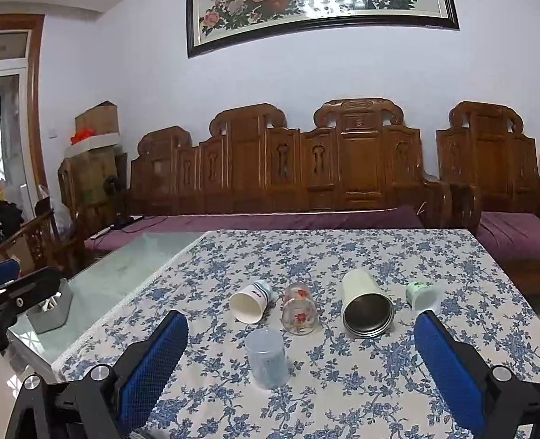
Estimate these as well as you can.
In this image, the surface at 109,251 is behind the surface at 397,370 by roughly 3.7 ft.
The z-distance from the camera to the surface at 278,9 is 4.8 ft.
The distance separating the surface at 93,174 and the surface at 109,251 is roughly 2.6 ft.
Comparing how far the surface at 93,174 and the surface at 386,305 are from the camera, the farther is the surface at 93,174.
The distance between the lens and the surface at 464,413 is 0.2 ft.
